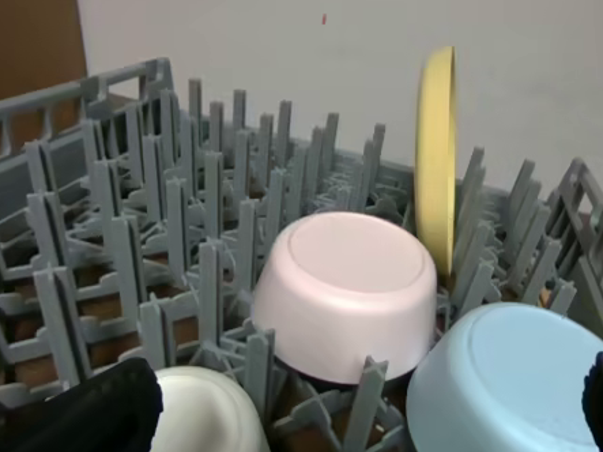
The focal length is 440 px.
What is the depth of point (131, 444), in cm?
8.6
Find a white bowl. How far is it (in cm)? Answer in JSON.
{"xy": [346, 285], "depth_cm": 23.4}
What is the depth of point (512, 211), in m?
0.47
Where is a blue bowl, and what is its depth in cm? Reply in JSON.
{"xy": [494, 414], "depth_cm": 18.0}
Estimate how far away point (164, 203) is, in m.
0.39
